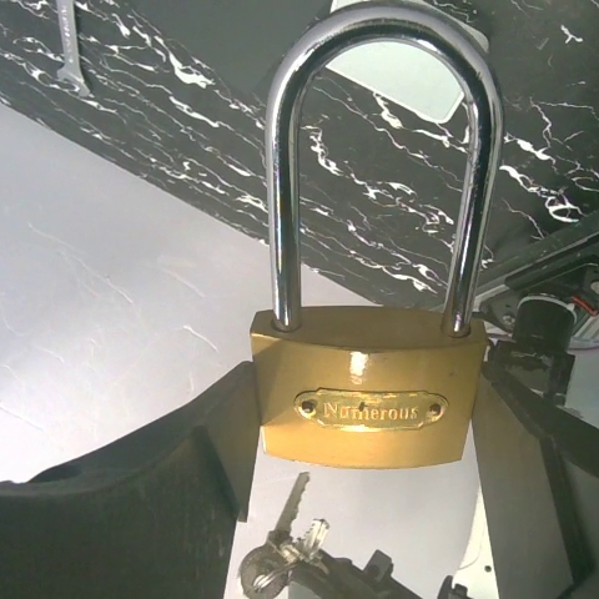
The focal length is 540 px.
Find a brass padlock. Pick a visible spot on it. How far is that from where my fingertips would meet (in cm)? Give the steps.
Where the fingertips would meet: pixel (349, 369), depth ≈ 14.9 cm
Brass padlock: pixel (367, 371), depth ≈ 12.9 cm
Ahead = object depth − fingertip depth = 12.9 − 14.9 = -2.0 cm
Right of the fingertips ≈ 0.5 cm
Down from the fingertips ≈ -0.2 cm
Distance = √(ahead² + right² + down²) = √((-2.0)² + 0.5² + (-0.2)²) = 2.1 cm
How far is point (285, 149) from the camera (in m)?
0.11
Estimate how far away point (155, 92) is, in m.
0.53
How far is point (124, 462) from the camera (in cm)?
8.0
